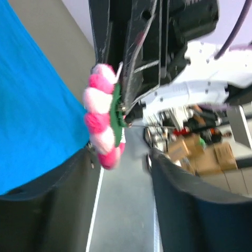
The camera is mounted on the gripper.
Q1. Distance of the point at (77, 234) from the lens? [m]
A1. 0.106 metres.

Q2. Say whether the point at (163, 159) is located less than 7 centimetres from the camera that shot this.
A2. Nope.

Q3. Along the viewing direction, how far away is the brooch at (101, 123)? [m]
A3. 0.107 metres.

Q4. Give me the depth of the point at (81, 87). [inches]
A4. 21.8 inches.

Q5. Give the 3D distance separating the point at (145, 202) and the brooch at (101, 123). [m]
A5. 0.673 metres.

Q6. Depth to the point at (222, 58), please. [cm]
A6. 36.2 centimetres.

